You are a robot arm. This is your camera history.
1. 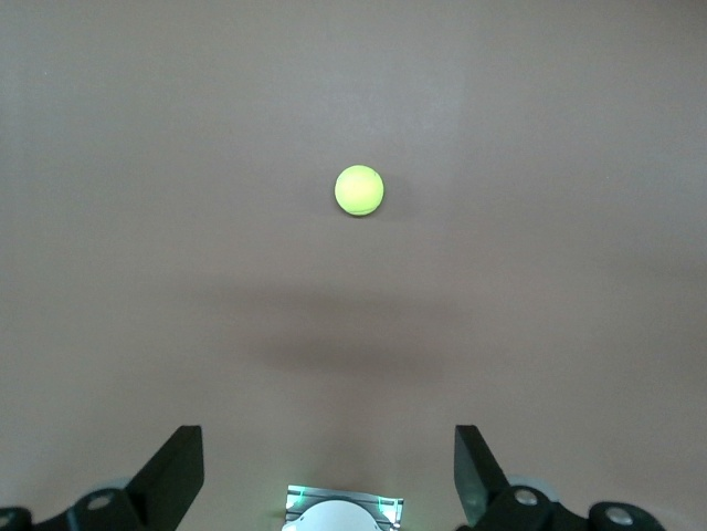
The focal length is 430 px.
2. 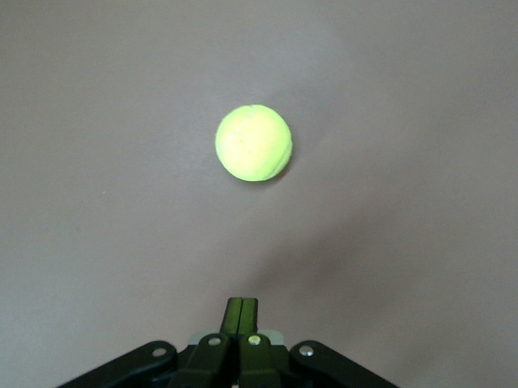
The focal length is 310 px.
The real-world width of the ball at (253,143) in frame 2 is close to 2.6in.
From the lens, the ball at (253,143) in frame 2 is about 10.1in away.
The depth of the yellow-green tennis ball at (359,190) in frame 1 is 22.2in.
